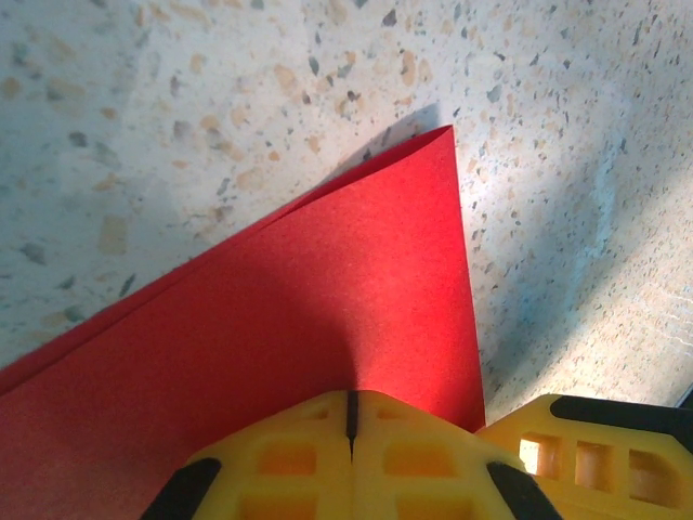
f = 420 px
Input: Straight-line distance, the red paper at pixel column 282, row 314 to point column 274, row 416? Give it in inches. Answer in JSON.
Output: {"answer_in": 0.8}
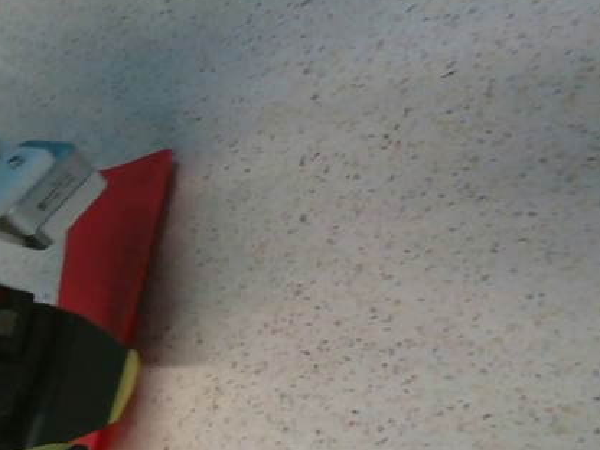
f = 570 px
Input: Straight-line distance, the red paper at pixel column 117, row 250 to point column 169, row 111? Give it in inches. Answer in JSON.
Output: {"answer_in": 3.6}
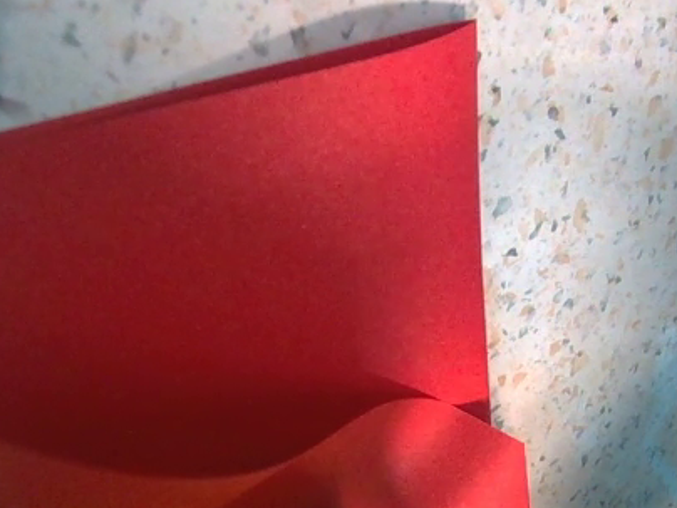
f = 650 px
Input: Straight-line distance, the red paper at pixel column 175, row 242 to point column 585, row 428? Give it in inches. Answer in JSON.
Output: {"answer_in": 3.8}
